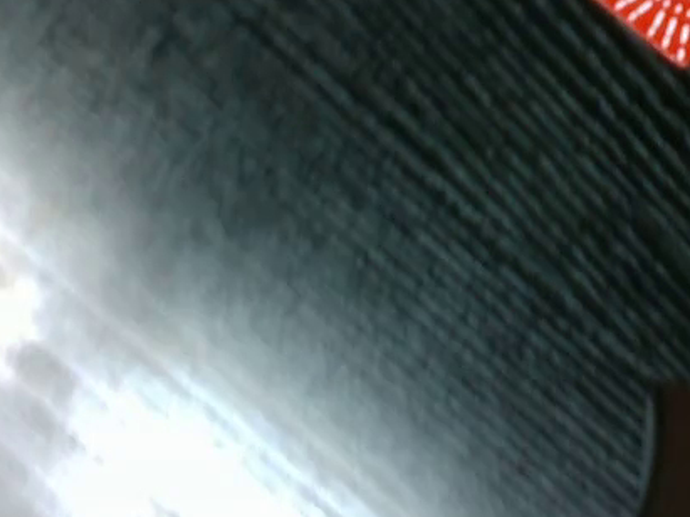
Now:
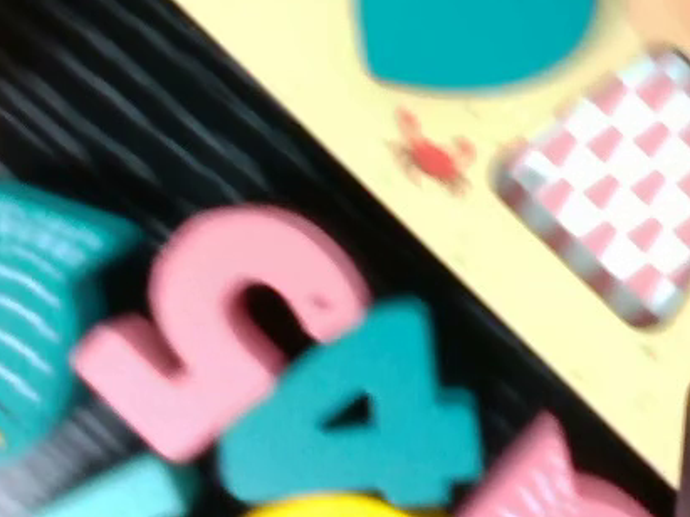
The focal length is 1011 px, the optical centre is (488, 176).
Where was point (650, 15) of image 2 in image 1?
out of view
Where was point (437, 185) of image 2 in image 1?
out of view
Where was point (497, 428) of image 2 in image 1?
out of view
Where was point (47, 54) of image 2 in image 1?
out of view
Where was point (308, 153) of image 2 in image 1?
out of view
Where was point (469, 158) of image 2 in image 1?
out of view
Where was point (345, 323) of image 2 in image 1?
out of view
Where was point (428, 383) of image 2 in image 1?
out of view
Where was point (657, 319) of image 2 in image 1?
out of view
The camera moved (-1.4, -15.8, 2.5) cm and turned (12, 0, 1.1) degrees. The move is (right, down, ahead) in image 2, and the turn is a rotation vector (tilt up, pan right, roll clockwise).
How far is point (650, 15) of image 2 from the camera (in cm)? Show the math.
Same point in image 1: out of view, so can't triangulate
Depth by eye ≈ 15.2 cm
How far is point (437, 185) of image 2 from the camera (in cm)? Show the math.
Same point in image 1: out of view, so can't triangulate
Depth by eye ≈ 15.4 cm
